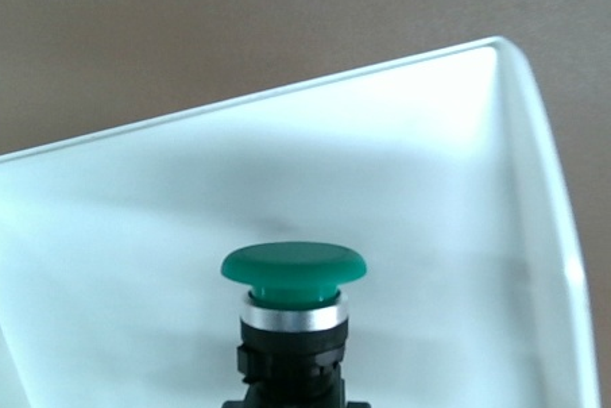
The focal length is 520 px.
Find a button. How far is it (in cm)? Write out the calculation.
Pixel: (294, 268)
Endpoints: (223, 274), (364, 274)
Size in pixels = 364 − 223 = 141 px
True size ≈ 3.8 cm
Depth = focal length × true size ÷ size in pixels = 520 × 3.8 ÷ 141 = 14.0 cm
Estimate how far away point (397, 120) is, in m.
0.245
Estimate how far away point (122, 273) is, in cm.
26.6
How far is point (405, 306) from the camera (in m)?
0.261
